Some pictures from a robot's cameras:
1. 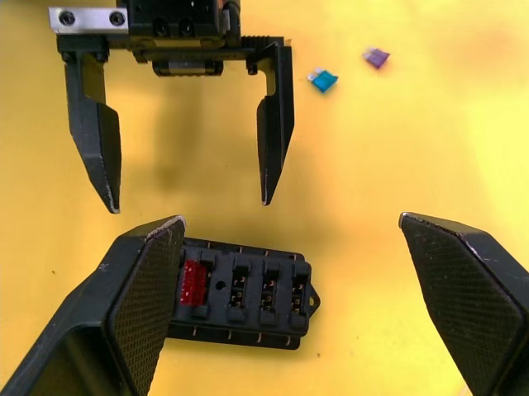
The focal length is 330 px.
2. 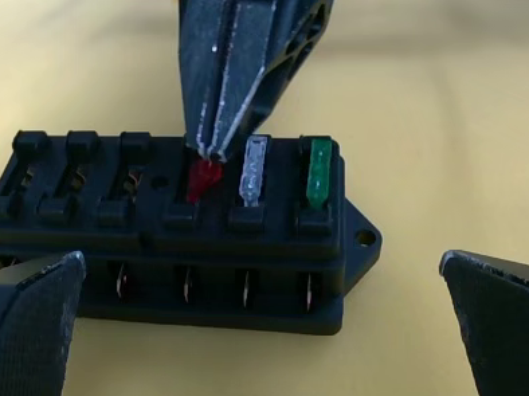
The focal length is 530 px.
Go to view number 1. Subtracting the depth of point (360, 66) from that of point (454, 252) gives -0.181 m.
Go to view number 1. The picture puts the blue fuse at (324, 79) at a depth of 0.236 m.
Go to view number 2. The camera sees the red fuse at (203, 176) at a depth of 0.132 m.
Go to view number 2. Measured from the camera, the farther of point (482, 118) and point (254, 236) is point (482, 118).
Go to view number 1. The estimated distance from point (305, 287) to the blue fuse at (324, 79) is 0.152 m.
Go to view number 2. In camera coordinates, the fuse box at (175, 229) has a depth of 0.124 m.
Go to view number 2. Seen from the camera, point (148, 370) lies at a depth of 0.128 m.
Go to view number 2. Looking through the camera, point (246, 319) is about 0.132 m away.
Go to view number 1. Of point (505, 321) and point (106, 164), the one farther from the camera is point (106, 164).
